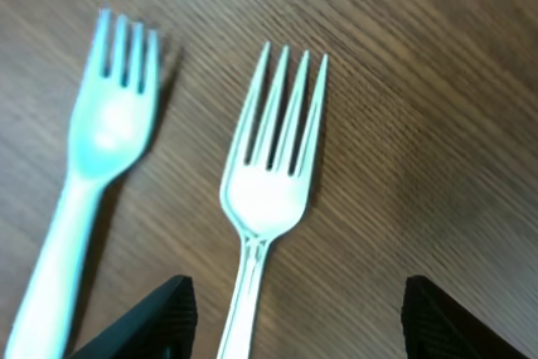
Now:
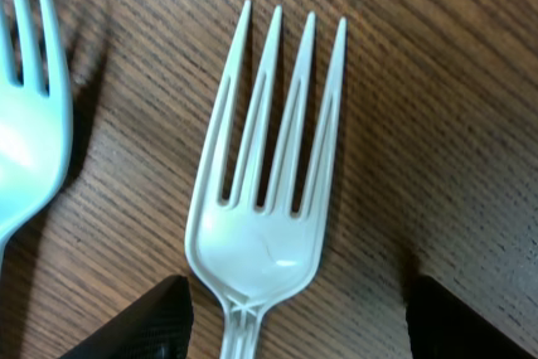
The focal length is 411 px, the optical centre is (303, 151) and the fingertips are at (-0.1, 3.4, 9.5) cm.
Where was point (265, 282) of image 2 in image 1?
[269, 224]
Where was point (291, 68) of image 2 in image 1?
[293, 83]
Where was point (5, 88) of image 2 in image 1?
[116, 88]
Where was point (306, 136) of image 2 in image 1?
[300, 126]
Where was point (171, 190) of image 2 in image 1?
[211, 161]
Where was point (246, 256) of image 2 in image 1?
[259, 202]
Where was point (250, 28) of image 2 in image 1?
[269, 58]
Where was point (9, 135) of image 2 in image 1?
[115, 119]
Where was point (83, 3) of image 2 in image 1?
[167, 38]
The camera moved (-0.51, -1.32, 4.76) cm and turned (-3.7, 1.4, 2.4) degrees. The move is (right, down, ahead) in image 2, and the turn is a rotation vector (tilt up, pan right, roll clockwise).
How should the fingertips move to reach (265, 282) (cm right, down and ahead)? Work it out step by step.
Same point in image 1: (269, 224)
Lens distortion: small
Without the rotation = (269, 224) rotated by (3.7, -1.4, -2.4) degrees = (262, 199)
Disparity in y = 199 - 282 = -83 px
Pixels from centre = 199 - 151 = 48 px
Depth = (focal length * move down - pixels from centre * move ahead) / disparity = (411 * (-1.32) - 48 * 4.76) / (-83) = (-542.52 - 228.48) / (-83) = -771 / (-83) = 9.3 cm
Right of the camera = (x - centre x) * depth / focal length = (265 - 303) * 9.3 / 411 = -0.9 cm
Down from the camera = (y - centre y) * depth / focal length = (282 - 151) * 9.3 / 411 = 3.0 cm
Offset = (right, down, depth) - fingertips = (-0.9, 3.0, 9.3) - (-0.1, 3.4, 9.5) = (-0.8, -0.4, -0.2) cm
Between the fingers? yes
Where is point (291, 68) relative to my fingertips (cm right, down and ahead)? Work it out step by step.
Same point in image 1: (293, 83)
Lens distortion: small
Without the rotation = (293, 83) rotated by (3.7, -1.4, -2.4) degrees = (279, 56)
Disparity in x = 279 - 291 = -12 px
Pixels from centre = 279 - 303 = -24 px
Depth = (focal length * move right - pixels from centre * move ahead) / disparity = (411 * (-0.51) - (-24) * 4.76) / (-12) = (-209.61 - (-114.24)) / (-12) = -95.37 / (-12) = 7.9 cm
Right of the camera = (x - centre x) * depth / focal length = (291 - 303) * 7.9 / 411 = -0.2 cm
Down from the camera = (y - centre y) * depth / focal length = (68 - 151) * 7.9 / 411 = -1.6 cm
Offset = (right, down, depth) - fingertips = (-0.2, -1.6, 7.9) - (-0.1, 3.4, 9.5) = (-0.1, -5.0, -1.6) cm
Between the fingers? no
